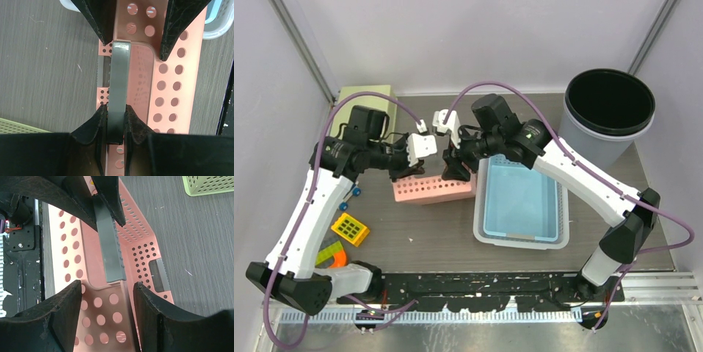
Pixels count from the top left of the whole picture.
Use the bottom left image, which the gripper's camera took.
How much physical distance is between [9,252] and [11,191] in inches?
17.08

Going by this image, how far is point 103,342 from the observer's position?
5.20 inches

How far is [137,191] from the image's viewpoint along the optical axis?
460mm

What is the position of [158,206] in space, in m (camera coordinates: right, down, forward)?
(0.112, -0.157, 0.452)

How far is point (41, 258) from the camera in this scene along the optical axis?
43.4 cm

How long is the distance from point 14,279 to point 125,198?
1.199ft

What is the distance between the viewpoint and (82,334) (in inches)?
5.50

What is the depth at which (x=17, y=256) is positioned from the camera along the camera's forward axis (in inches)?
16.93

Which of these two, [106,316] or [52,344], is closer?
[52,344]

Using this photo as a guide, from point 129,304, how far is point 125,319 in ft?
0.04

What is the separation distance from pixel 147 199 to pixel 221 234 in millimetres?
214

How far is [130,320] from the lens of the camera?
12.6cm

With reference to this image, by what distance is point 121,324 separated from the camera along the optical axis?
0.418 feet

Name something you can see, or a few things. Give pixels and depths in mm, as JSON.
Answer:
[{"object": "pink perforated wall", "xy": [99, 305], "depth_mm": 138}]

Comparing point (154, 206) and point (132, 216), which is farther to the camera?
point (154, 206)

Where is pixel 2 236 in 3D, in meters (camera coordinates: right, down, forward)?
(-0.319, -0.078, 0.441)

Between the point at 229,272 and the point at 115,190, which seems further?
the point at 229,272

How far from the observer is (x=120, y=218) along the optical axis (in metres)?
0.14
